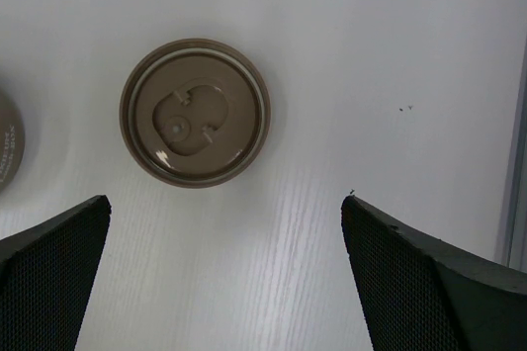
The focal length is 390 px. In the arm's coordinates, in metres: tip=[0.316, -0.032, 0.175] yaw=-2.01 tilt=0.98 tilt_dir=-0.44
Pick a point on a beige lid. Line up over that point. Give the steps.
Beige lid: at (195, 113)
Going straight down, the gripper lands at: (223, 199)
Offset right in the picture ≈ -0.023 m
Offset up in the picture ≈ 0.069 m
Picture right, in the arm's axes = (cos(yaw), sin(yaw)) = (cos(-2.01), sin(-2.01)) = (-0.425, -0.905)
Picture up, in the arm's axes = (-sin(yaw), cos(yaw)) = (0.905, -0.425)
Move = offset right × picture right + offset up × picture up = -0.023 × (-0.425, -0.905) + 0.069 × (0.905, -0.425) = (0.072, -0.009) m
Goal = tip + move = (0.316, -0.032) + (0.072, -0.009) = (0.388, -0.041) m
Length of the move = √(0.072² + (-0.009)²) = 0.073 m
Lined up before moving (within 0.02 m)? 0.073 ≥ 0.02, so no
